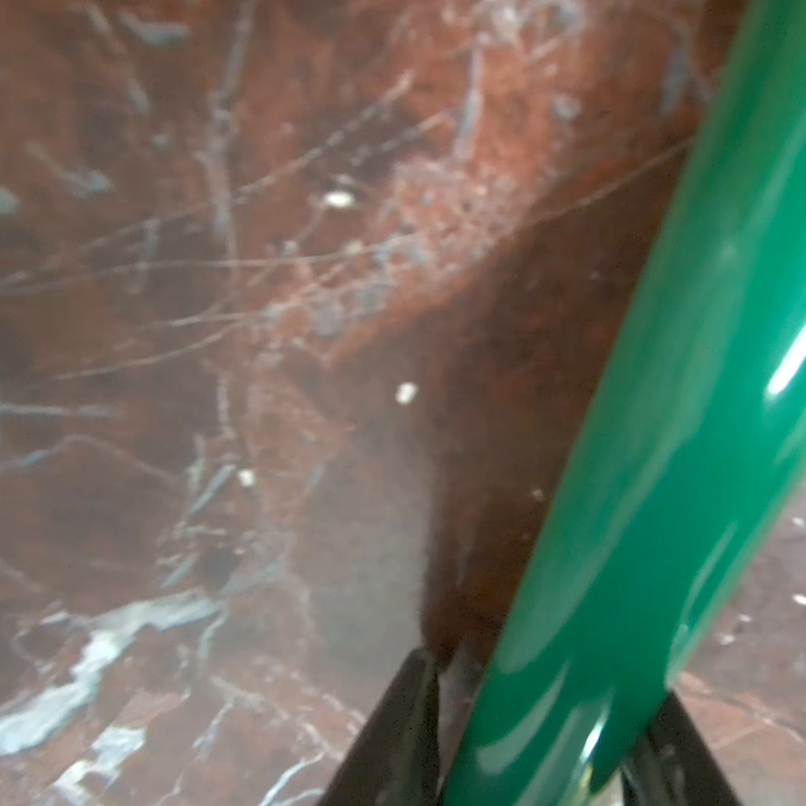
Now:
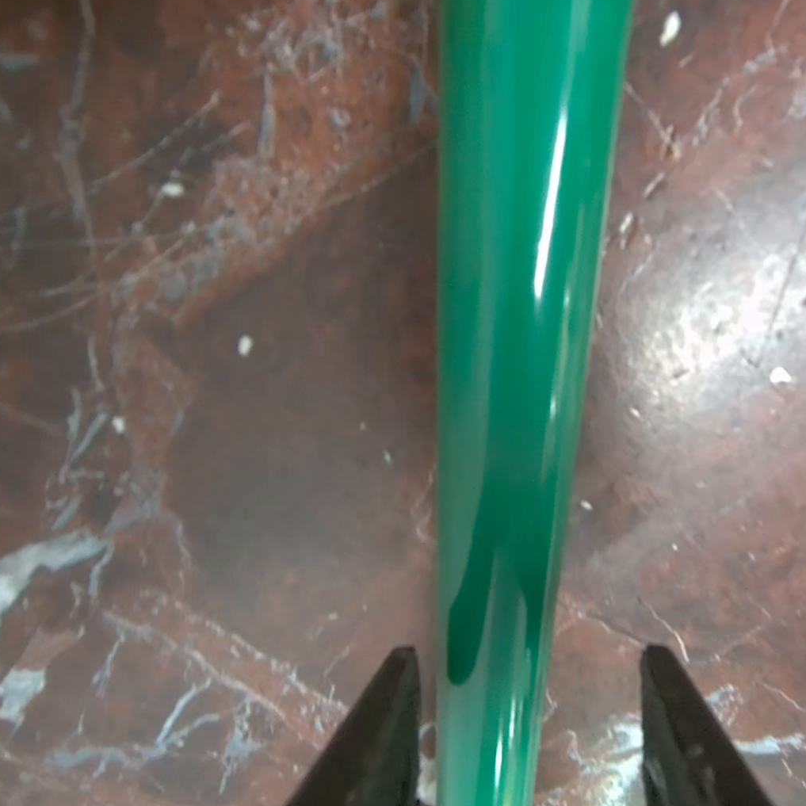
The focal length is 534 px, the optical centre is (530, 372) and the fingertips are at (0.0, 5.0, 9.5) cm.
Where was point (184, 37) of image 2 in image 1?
out of view
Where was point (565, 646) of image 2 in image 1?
[738, 753]
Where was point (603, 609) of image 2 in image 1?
[798, 716]
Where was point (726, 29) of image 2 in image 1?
out of view
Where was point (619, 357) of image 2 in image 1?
out of view
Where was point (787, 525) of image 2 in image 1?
out of view
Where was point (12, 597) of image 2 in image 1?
[114, 653]
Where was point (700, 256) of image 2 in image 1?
out of view
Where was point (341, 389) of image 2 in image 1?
[516, 449]
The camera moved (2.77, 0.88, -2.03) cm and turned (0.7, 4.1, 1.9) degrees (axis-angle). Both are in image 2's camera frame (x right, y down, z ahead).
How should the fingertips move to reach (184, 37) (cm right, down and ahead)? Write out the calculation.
In image 1: out of view, so can't triangulate
Depth ≈ 7.7 cm
Right of the camera ≈ -5.0 cm
Down from the camera ≈ -4.5 cm
From the fingertips = (right, down, depth) − fingertips = (-5.0, -4.5, 7.7) − (0.0, 5.0, 9.5) = (-5.0, -9.5, -1.8) cm
Is that point where the fingertips would close? no
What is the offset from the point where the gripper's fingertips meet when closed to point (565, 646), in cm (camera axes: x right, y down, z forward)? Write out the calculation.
In image 1: (738, 753)
Lens distortion: small
Corrected for the turn = (738, 753) rotated by (-0.7, -4.1, -1.9) degrees = (709, 747)
Parallax in x = 709 − 565 = 144 px
Pixels from centre = 709 − 530 = 179 px
Depth = (focal length × move right − pixels from centre × move ahead) / parallax = (534 × 2.77 − 179 × (-2.03)) / 144 = (1479.18 − (-363.37)) / 144 = 1842.55 / 144 = 12.8 cm
Right of the camera ≈ 0.8 cm
Down from the camera ≈ 6.2 cm
From the fingertips = (right, down, depth) − fingertips = (0.8, 6.2, 12.8) − (0.0, 5.0, 9.5) = (0.8, 1.2, 3.3) cm
Is that point where the fingertips would close? no
